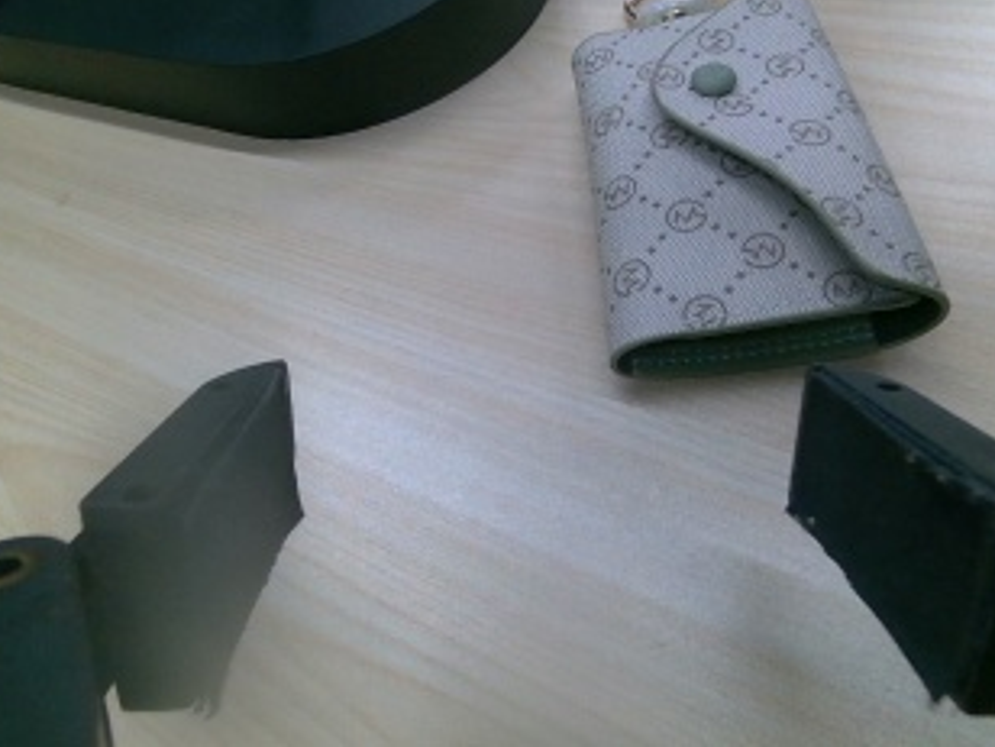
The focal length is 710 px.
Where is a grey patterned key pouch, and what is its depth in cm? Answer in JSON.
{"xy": [764, 257], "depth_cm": 14.3}
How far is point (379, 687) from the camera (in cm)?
13.6
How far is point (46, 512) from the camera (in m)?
0.176
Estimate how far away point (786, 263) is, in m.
0.141
